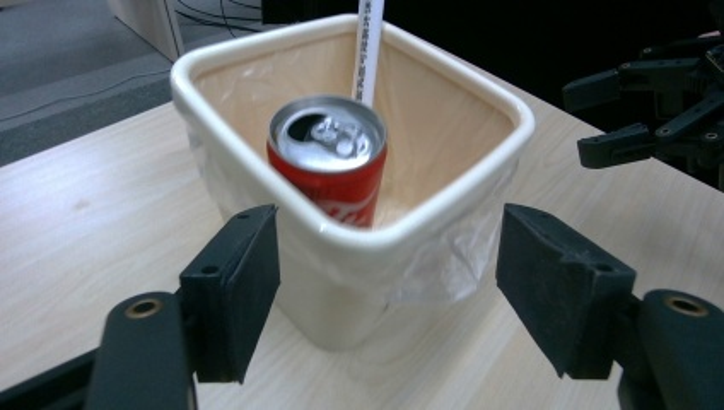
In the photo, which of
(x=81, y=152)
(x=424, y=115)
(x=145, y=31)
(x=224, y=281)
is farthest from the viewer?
(x=145, y=31)

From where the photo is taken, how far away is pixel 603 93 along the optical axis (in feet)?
0.99

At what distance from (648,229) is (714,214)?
96 millimetres

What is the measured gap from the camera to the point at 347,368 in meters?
0.25

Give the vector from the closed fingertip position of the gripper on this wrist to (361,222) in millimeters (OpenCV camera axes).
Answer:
(-10, 2, 77)

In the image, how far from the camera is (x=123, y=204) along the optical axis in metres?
0.31

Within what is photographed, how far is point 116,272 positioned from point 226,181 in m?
0.16

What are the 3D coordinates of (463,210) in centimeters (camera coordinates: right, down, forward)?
(4.9, 0.3, 18.0)

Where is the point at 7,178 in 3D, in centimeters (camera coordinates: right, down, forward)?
(-30.4, -2.3, 31.6)

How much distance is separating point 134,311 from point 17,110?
1724mm

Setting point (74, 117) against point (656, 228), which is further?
point (74, 117)

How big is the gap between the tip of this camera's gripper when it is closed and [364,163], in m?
0.06

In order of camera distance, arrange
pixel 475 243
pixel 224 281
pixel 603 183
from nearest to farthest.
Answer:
1. pixel 224 281
2. pixel 475 243
3. pixel 603 183

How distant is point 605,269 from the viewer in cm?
6.8

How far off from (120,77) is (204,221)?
1529mm

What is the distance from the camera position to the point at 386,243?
0.465 ft

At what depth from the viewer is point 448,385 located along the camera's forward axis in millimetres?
252

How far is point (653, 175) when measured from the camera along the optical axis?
1.407ft

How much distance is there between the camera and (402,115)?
285mm

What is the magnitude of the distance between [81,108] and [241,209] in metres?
1.54

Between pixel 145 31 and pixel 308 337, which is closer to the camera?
pixel 308 337

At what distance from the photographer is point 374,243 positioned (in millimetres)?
140

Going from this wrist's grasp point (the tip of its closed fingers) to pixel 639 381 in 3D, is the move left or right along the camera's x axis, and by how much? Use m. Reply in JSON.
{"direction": "right", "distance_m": 0.037}

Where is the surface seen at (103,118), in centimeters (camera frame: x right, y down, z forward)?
(-92.4, -30.9, 131.3)

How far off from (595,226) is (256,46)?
1.146ft

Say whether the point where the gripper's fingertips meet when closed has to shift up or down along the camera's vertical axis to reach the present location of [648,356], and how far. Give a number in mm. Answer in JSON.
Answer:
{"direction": "down", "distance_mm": 17}
